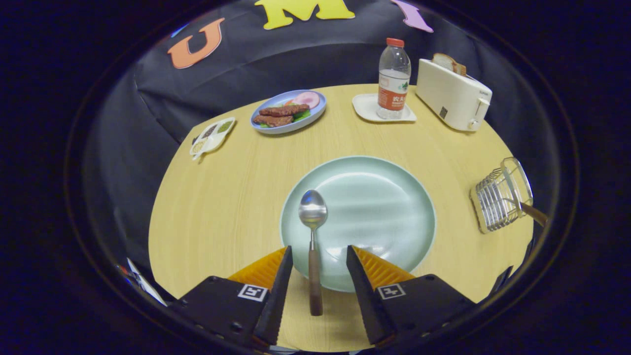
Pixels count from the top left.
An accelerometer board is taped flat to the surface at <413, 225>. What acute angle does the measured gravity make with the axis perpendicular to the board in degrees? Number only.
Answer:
11
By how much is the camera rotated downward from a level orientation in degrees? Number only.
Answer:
57
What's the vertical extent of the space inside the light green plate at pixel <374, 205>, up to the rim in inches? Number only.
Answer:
0.9
